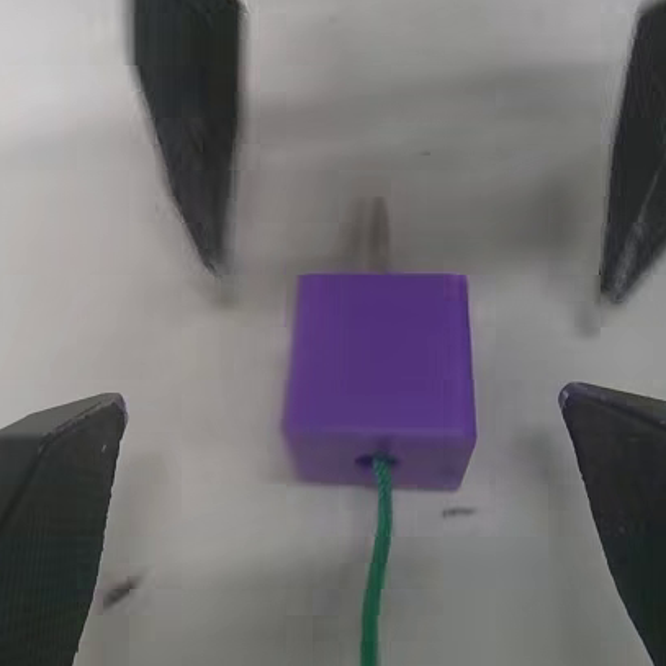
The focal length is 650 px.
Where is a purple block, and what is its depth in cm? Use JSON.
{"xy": [378, 385], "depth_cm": 9.7}
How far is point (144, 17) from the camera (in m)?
0.106
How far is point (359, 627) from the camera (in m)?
0.099
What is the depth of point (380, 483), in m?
0.101
